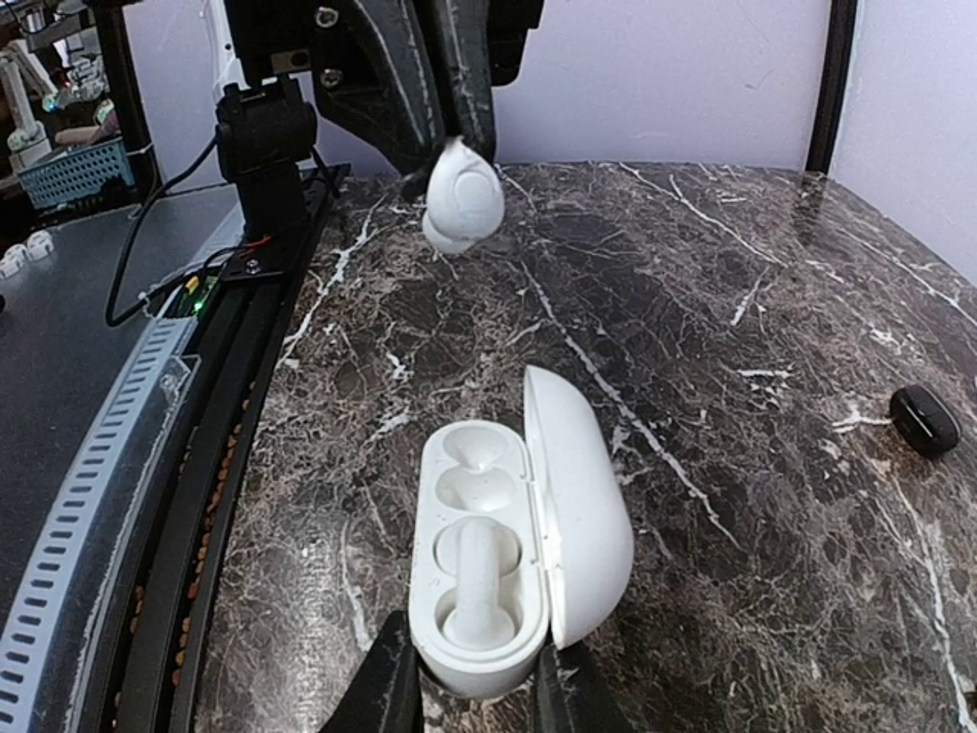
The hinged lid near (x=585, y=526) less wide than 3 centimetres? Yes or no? yes
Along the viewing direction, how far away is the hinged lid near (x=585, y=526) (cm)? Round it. In camera coordinates, the hinged lid near (x=585, y=526) has a depth of 8 centimetres.
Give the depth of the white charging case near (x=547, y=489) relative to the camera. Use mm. The depth of the white charging case near (x=547, y=489) is 89 millimetres.
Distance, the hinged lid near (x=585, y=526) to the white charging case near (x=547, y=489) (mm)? Going straight from the hinged lid near (x=585, y=526) to the white charging case near (x=547, y=489) covers 12 millimetres.
